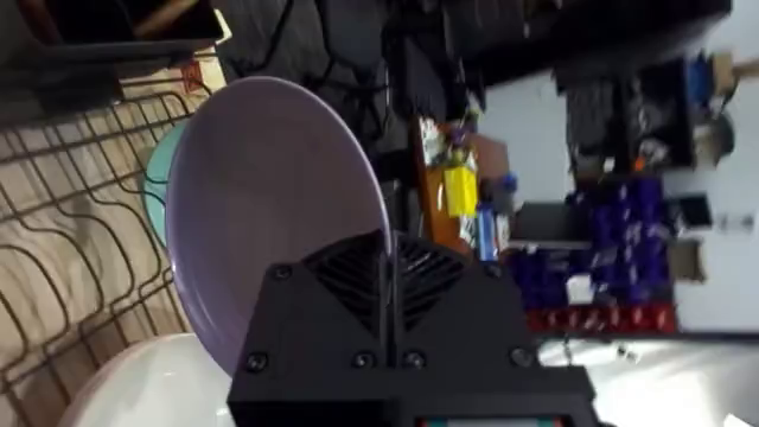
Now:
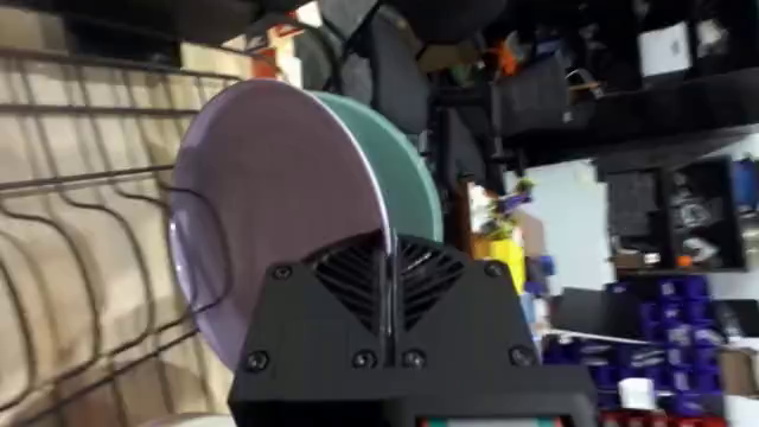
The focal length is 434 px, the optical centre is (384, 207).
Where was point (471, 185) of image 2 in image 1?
[422, 120]
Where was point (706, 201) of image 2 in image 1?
[661, 103]
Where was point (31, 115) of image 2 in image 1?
[28, 160]
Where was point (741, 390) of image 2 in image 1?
[685, 277]
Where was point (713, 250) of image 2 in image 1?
[665, 151]
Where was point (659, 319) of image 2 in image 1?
[615, 221]
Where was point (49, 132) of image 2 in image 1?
[41, 169]
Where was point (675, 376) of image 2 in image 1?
[629, 272]
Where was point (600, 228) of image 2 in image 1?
[563, 140]
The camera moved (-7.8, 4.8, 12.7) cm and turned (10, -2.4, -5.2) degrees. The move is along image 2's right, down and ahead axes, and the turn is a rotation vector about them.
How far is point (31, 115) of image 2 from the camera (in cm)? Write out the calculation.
Match in image 1: (28, 160)
Lens distortion: small
Without the rotation = (28, 160) rotated by (-10, 2.4, 5.2) degrees = (63, 206)
Parallax in y = 206 - 115 = 91 px
Pixels from centre = 206 - 207 = -1 px
Depth = (focal length * move down - pixels from centre * move ahead) / parallax = (434 * 4.8 - (-1) * 12.7) / 91 = (2083.2 - (-12.7)) / 91 = 2095.9 / 91 = 23.0 cm
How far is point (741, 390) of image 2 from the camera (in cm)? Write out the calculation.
Match in image 1: (685, 277)
Lens distortion: small
Without the rotation = (685, 277) rotated by (-10, 2.4, 5.2) degrees = (718, 392)
Parallax in x = 718 - 741 = -23 px
Pixels from centre = 718 - 384 = 334 px
Depth = (focal length * move right - pixels from centre * move ahead) / parallax = (434 * (-7.8) - 334 * 12.7) / (-23) = (-3385.2 - 4241.8) / (-23) = -7627 / (-23) = 331.6 cm
